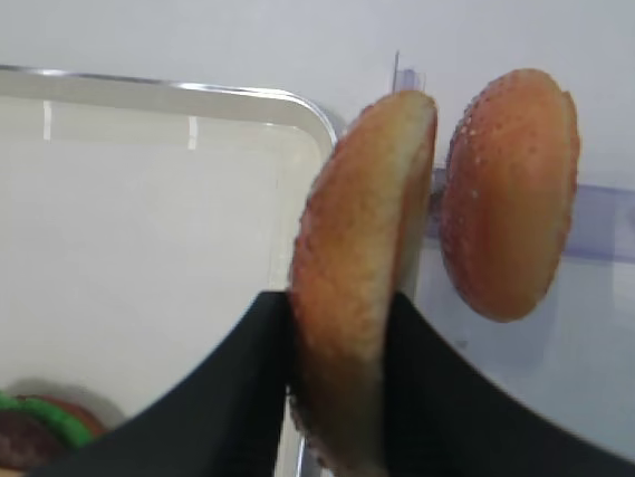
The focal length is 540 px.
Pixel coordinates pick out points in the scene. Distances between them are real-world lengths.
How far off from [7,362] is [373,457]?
0.24m

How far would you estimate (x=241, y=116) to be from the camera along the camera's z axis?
271mm

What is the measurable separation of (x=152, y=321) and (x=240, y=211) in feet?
0.23

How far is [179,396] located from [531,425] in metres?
0.05

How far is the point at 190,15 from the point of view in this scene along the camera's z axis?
28.3 centimetres

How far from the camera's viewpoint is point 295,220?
0.27 m

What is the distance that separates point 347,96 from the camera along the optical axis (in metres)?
0.27

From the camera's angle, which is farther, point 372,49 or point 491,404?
point 372,49

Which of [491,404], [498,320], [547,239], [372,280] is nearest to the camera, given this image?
[491,404]

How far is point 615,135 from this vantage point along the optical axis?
9.61 inches

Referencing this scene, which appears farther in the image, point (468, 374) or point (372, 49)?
point (372, 49)

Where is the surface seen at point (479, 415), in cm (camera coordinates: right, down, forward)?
(2.1, 2.3, 7.2)

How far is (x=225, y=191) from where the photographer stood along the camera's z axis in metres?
0.27

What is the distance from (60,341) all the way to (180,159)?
0.11m

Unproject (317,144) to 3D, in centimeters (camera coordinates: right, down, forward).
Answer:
(0.0, -4.6, 26.7)

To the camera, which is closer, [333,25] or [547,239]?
[547,239]

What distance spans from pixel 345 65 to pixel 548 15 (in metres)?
0.10

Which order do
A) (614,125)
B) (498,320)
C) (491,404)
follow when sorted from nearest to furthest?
(491,404) < (498,320) < (614,125)

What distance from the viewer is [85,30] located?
290mm

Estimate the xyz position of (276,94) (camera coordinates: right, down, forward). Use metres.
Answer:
(-0.019, -0.066, 0.248)

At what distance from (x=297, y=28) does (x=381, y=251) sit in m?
0.21

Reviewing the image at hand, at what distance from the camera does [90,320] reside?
0.916 ft

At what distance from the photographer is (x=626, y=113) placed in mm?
243
